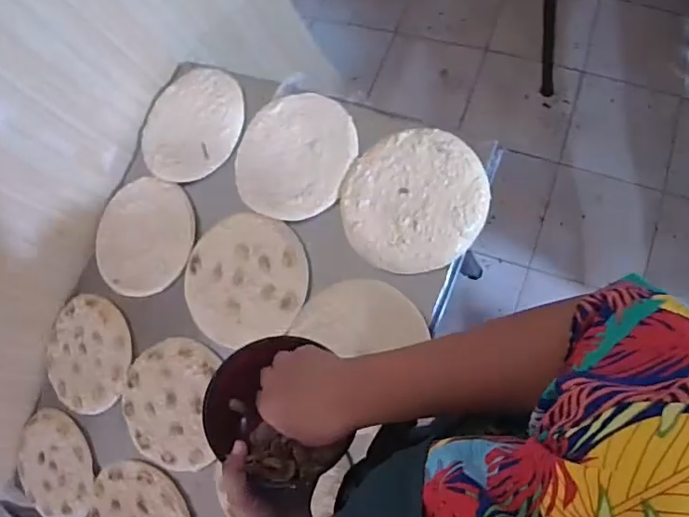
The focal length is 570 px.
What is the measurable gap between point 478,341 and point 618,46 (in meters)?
1.379

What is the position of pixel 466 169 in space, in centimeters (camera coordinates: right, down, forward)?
(16.0, -11.6, 73.3)

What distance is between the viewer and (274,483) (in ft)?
1.611

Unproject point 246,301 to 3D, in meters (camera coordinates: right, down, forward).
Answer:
(-0.139, 0.063, 0.809)

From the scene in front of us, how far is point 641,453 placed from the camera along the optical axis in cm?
15.9

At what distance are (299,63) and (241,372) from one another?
975mm

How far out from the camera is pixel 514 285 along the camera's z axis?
1399mm

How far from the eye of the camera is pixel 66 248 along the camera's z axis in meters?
0.932

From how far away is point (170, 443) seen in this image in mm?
800

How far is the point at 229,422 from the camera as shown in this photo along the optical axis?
528 mm

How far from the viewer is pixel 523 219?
4.705 feet

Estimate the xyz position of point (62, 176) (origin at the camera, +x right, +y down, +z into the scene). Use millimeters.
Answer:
(-478, -123, 874)

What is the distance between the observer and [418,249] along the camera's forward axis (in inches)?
29.19

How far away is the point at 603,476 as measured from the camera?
16.3 centimetres

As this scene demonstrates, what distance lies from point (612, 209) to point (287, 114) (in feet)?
3.069
